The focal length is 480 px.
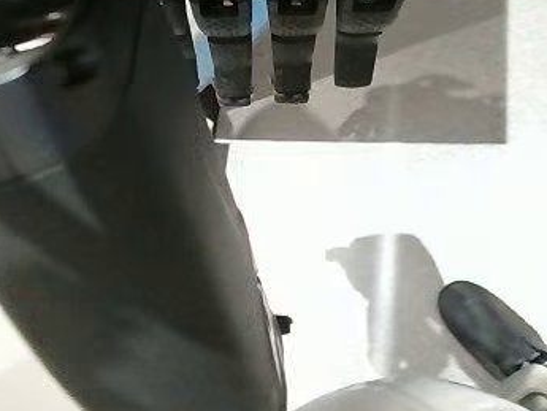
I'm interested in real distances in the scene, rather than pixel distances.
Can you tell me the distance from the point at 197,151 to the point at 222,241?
0.016 m

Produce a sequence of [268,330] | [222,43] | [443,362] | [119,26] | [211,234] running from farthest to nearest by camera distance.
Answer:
[443,362]
[222,43]
[268,330]
[211,234]
[119,26]

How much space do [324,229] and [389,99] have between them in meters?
0.203

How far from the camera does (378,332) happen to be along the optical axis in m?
0.613

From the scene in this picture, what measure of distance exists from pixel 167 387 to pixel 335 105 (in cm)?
64.5

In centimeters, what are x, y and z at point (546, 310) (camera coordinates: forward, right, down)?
(56.6, 30.6, 11.7)

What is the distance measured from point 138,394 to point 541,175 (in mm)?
616

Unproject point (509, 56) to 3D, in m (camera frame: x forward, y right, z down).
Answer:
(0.622, 0.303, -0.194)

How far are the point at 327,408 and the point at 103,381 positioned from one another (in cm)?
7.2

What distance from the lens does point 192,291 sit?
0.069m

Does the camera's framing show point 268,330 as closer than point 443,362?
Yes

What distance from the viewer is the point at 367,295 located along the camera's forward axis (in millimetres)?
625

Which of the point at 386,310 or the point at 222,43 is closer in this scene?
the point at 222,43

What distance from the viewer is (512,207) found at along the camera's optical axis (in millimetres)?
590

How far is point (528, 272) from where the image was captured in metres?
0.574

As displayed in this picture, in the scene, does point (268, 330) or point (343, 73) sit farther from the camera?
point (343, 73)

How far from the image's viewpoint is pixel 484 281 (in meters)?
0.587

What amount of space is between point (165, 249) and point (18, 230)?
0.059ft

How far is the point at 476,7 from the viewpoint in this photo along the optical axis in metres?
0.651

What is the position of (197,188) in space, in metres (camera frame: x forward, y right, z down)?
(0.064, -0.011, -0.003)

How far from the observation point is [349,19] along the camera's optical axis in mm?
136

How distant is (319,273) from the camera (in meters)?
0.649

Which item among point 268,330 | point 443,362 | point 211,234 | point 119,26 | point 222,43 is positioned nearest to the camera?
point 119,26
